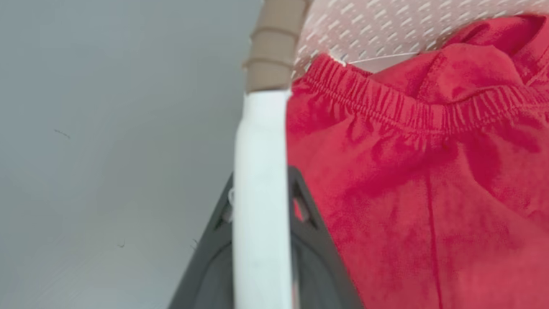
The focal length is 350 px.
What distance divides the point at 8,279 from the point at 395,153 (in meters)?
0.24

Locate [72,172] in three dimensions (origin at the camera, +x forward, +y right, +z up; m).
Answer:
(0.220, -0.132, -0.012)

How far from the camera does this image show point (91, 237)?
0.719 feet

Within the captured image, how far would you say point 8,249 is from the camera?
20.9 centimetres

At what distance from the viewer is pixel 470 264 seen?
0.419ft

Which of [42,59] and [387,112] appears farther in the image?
[42,59]

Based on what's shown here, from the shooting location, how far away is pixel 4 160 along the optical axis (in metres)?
0.21

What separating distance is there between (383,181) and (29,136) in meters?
0.22

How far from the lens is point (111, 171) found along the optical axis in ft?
0.74

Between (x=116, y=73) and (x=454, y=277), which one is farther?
(x=116, y=73)

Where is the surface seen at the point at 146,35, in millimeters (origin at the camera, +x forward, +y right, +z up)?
(237, -88, 82)

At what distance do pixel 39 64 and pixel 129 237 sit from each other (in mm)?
130

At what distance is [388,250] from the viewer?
14.0cm

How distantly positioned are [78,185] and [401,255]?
19.5 centimetres

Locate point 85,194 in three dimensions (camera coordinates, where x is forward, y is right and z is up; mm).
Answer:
(220, -123, -26)

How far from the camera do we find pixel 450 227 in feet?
0.44

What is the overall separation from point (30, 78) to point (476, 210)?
26.3 centimetres

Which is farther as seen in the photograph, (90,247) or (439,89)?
(90,247)

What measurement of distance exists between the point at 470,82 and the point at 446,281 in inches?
3.36

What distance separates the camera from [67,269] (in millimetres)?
215

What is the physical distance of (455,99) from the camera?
155 millimetres
